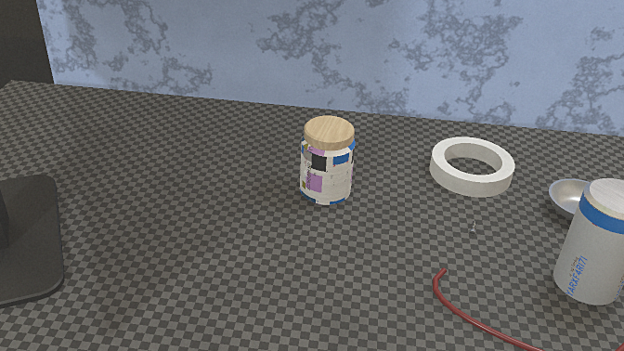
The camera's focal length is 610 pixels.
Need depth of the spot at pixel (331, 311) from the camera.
62.8 cm or so.

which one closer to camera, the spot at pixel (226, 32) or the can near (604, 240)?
The can near (604, 240), I think.

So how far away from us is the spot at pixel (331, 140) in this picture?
Roughly 70.9 cm.

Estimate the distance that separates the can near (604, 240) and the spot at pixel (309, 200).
I'd say 32.8 cm.

